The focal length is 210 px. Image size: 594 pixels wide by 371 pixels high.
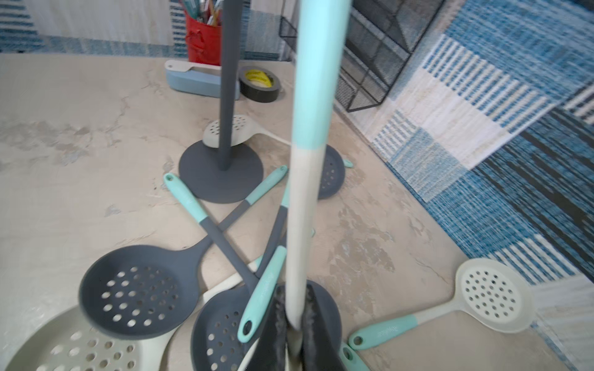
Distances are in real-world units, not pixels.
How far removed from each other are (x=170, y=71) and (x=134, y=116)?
11.7 centimetres

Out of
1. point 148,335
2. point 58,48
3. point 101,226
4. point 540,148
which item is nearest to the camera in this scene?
point 148,335

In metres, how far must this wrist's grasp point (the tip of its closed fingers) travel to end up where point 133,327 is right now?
0.187

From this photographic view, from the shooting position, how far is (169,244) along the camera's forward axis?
27.6 centimetres

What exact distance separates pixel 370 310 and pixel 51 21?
0.802m

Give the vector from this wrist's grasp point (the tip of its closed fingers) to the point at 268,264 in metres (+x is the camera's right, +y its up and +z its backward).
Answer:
(-0.034, -0.049, -0.179)

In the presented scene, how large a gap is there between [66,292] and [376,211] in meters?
0.459

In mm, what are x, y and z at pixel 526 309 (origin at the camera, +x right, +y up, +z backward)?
(371, -188, -332)

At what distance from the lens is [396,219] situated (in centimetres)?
42.5

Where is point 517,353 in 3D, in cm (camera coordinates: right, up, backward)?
(36.0, -25.6, -33.5)

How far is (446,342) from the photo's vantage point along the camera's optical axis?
1.027 feet

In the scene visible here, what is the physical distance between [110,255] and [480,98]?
0.601 meters

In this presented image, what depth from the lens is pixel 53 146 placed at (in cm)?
30.4

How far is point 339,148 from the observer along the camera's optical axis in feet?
1.676

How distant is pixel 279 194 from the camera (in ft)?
1.233

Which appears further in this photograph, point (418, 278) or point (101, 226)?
point (418, 278)

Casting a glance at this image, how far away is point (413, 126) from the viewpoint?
1.602 feet

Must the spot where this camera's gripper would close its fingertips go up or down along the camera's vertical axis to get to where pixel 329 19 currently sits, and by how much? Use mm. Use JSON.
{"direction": "up", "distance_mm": 79}

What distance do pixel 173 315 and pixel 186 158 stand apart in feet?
0.746

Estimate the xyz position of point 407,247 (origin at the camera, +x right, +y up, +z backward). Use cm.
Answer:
(21.5, -11.2, -39.2)

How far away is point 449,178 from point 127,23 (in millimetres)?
813

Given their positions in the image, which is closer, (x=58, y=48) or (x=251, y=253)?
(x=251, y=253)

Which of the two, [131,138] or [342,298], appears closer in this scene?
[342,298]

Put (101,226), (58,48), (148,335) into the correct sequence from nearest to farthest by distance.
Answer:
1. (148,335)
2. (101,226)
3. (58,48)

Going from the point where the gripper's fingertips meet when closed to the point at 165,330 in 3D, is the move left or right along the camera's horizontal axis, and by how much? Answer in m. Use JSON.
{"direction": "left", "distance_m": 0.124}

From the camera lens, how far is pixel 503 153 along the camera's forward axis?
0.376 metres

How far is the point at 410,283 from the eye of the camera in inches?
13.80
